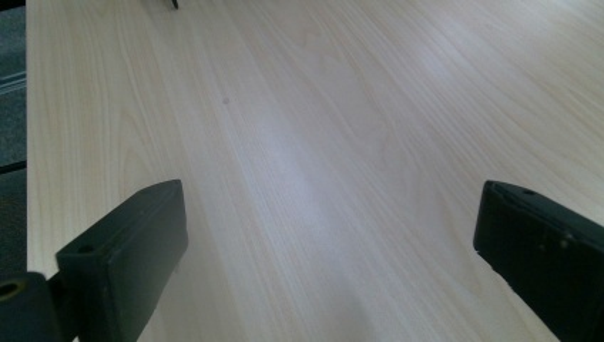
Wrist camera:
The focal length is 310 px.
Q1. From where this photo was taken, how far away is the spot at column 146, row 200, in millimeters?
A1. roughly 78 mm

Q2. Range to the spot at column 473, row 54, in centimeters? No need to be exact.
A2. roughly 28 cm

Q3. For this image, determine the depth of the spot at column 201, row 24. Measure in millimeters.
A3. roughly 302 mm

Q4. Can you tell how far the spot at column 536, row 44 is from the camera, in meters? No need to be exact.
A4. roughly 0.29 m

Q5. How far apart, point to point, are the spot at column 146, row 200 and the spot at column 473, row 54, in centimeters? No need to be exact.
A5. roughly 31 cm

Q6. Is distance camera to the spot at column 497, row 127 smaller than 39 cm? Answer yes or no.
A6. yes

